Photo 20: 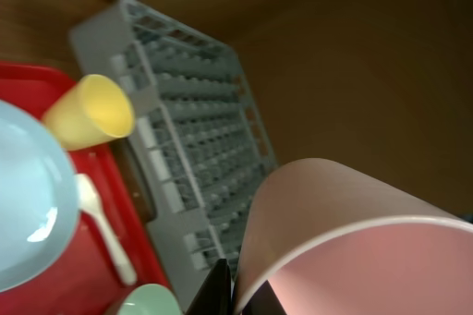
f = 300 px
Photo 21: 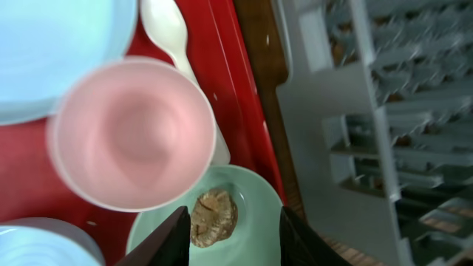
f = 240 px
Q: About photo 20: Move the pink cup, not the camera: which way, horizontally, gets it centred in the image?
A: left
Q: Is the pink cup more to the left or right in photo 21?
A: left
